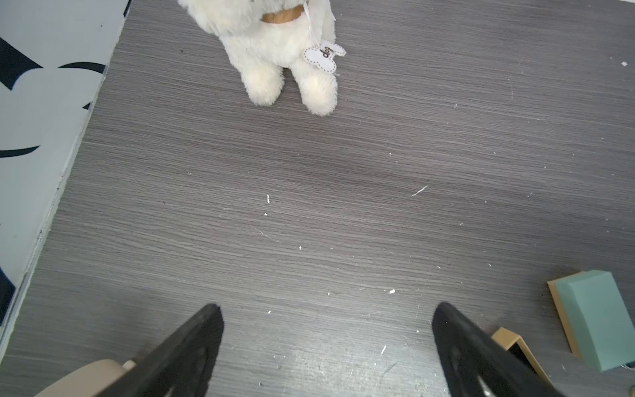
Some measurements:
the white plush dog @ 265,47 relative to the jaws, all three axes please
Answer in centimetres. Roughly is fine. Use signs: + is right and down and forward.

-6, -11, 19

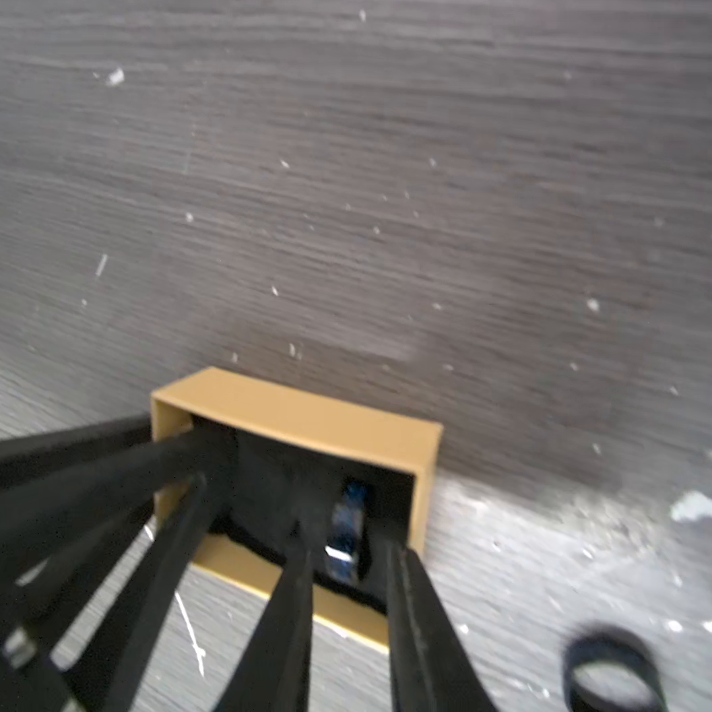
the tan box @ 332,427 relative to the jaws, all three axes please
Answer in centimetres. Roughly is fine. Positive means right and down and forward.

-1, -1, 3

